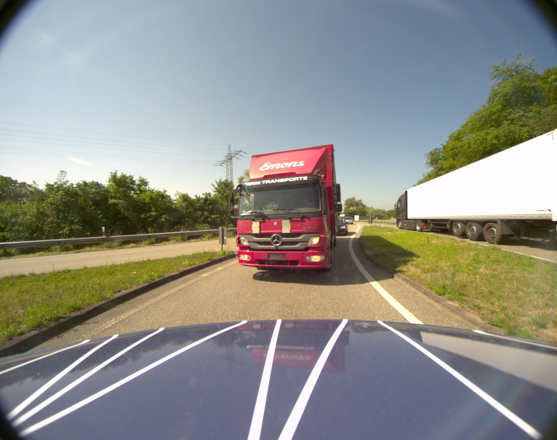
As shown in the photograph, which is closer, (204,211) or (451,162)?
(204,211)

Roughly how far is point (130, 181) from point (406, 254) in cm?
2092

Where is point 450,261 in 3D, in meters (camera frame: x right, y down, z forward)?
(5.43, 1.25, 6.20)

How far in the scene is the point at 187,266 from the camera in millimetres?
6485

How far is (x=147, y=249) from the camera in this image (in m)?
11.8

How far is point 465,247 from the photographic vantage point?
8440 millimetres

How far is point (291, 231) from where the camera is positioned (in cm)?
428

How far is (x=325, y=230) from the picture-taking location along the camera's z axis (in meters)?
4.54

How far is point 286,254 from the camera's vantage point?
14.2 feet

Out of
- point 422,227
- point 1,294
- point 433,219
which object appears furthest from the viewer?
point 422,227

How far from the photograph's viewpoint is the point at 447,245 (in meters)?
9.07

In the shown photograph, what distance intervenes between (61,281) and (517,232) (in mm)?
15557

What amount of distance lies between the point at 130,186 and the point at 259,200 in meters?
17.3

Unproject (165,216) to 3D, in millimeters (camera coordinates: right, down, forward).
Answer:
(-10984, -525, 18766)

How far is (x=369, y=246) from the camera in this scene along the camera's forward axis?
9.60m

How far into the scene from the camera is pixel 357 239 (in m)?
13.8

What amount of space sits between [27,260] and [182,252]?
720cm

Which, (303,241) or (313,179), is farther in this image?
(313,179)

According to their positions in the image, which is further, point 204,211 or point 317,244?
point 204,211

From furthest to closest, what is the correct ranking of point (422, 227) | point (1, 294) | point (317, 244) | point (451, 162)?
point (451, 162) > point (422, 227) > point (1, 294) > point (317, 244)

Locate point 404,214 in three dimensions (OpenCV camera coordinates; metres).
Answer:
(12.64, -0.78, 19.80)

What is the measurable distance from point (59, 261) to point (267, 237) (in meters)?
11.1

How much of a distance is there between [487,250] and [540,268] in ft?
8.65
